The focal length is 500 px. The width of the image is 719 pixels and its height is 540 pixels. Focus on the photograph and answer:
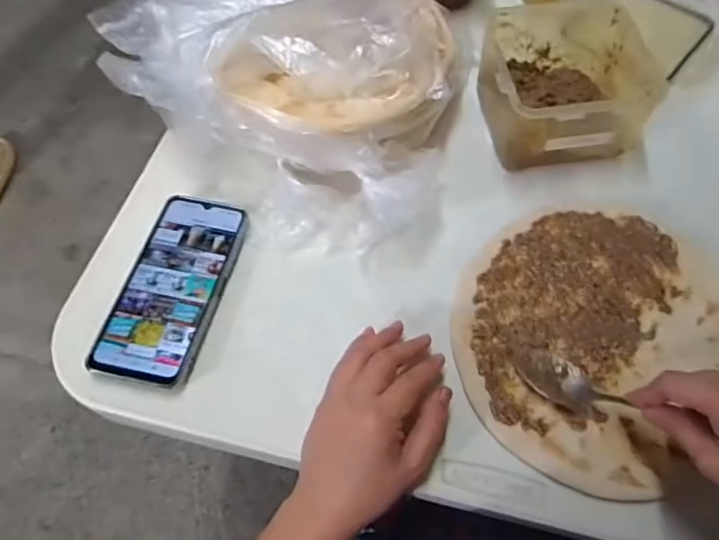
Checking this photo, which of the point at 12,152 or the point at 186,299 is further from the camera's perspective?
the point at 12,152

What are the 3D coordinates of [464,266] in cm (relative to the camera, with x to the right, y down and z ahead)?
(9.3, -0.3, 43.4)

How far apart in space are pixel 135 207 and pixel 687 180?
0.58m

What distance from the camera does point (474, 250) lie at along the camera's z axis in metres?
0.44

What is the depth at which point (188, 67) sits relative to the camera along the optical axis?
1.379 feet

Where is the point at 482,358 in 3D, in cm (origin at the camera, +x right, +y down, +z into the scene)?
(9.9, 7.1, 39.7)

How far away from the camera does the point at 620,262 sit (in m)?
0.42

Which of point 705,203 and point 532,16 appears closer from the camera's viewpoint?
point 705,203

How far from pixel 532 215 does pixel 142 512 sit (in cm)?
97.4

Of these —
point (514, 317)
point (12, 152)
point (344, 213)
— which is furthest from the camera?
point (12, 152)

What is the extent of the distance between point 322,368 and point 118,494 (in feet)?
2.82

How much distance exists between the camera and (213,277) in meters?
0.44

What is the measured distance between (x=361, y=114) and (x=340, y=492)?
0.981ft

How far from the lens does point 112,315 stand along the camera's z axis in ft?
1.40

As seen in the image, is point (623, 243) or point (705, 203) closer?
point (623, 243)

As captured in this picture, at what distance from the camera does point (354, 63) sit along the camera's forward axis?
43.1cm

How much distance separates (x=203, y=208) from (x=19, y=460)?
0.94 meters

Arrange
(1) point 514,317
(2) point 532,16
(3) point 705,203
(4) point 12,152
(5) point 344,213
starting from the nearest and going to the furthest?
(1) point 514,317
(5) point 344,213
(3) point 705,203
(2) point 532,16
(4) point 12,152

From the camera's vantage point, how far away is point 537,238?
1.445 ft

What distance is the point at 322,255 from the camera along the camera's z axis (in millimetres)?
454

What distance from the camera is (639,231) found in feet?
1.43

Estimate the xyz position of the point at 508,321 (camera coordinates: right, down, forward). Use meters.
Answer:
(0.124, 0.043, 0.410)

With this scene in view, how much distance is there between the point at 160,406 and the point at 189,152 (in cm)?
24.3
